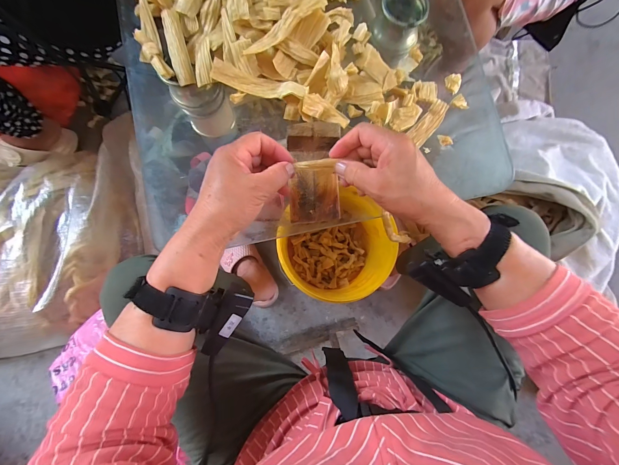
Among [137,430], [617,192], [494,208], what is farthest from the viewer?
[617,192]

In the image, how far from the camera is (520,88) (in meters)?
0.90

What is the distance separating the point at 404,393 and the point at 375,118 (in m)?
0.34

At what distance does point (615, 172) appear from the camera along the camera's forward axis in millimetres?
679

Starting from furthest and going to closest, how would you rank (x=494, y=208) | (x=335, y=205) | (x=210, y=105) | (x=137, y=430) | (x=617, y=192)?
(x=617, y=192), (x=210, y=105), (x=494, y=208), (x=335, y=205), (x=137, y=430)

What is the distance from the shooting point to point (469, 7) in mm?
503

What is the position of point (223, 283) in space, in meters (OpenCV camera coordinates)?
(-0.168, 0.100, 0.535)

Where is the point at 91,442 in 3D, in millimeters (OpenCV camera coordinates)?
(-161, 155, 203)

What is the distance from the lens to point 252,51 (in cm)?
34.2

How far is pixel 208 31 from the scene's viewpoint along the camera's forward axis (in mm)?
370

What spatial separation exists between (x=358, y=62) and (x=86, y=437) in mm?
493

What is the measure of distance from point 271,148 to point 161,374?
0.23 m

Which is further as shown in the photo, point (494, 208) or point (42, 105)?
point (42, 105)

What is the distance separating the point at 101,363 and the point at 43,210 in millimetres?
628

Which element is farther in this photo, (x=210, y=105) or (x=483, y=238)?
(x=210, y=105)

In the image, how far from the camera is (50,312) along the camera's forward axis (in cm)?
62.7

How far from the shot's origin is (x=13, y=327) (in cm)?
61.2

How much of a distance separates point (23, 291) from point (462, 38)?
96.9cm

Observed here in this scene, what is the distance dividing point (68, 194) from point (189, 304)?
0.65 m

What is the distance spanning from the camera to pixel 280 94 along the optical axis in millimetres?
354

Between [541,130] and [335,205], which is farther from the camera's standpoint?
[541,130]

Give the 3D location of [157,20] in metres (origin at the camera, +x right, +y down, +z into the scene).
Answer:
(-0.201, -0.280, 0.363)

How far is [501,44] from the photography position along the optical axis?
907 mm
